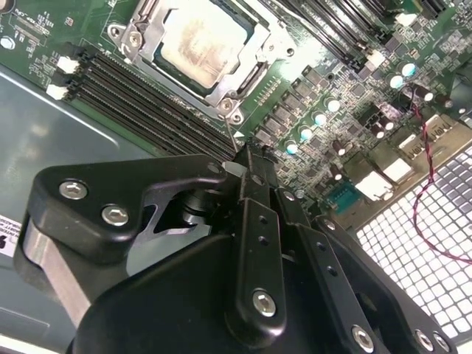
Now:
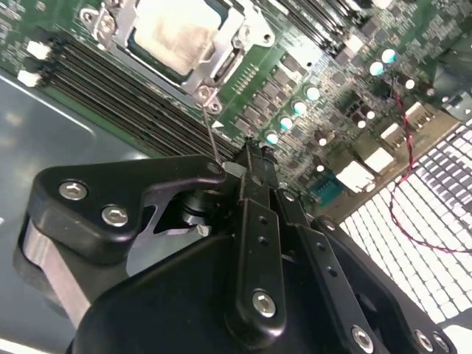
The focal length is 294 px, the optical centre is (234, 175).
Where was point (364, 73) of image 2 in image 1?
[383, 85]
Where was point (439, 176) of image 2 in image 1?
[458, 188]
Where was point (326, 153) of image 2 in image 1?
[343, 162]
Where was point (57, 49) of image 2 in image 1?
[86, 64]
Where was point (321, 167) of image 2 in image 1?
[339, 176]
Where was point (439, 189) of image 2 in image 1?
[460, 200]
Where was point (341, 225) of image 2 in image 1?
[359, 232]
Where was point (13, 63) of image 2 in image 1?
[39, 76]
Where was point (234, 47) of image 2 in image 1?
[258, 61]
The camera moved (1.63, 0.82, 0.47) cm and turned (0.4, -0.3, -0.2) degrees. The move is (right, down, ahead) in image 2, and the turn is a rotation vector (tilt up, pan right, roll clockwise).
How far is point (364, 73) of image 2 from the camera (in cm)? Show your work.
Match in image 1: (383, 85)
Lens distortion: small
With the camera's turn undone = (383, 85) rotated by (-0.4, 0.3, 0.2) degrees = (385, 88)
Parallax in x = 385 - 364 = 21 px
Pixels from centre = 385 - 234 = 151 px
Depth = (focal length * move right - pixels from centre * move ahead) / parallax = (294 * 1.63 - 151 * 0.47) / 21 = (479.22 - 70.97) / 21 = 408.25 / 21 = 19.4 cm
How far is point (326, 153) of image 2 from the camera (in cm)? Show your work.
Match in image 1: (343, 162)
Lens distortion: small
With the camera's turn undone = (343, 162) rotated by (-0.4, 0.3, 0.2) degrees = (345, 164)
Parallax in x = 345 - 326 = 19 px
Pixels from centre = 345 - 234 = 111 px
Depth = (focal length * move right - pixels from centre * move ahead) / parallax = (294 * 1.63 - 111 * 0.47) / 19 = (479.22 - 52.17) / 19 = 427.05 / 19 = 22.5 cm
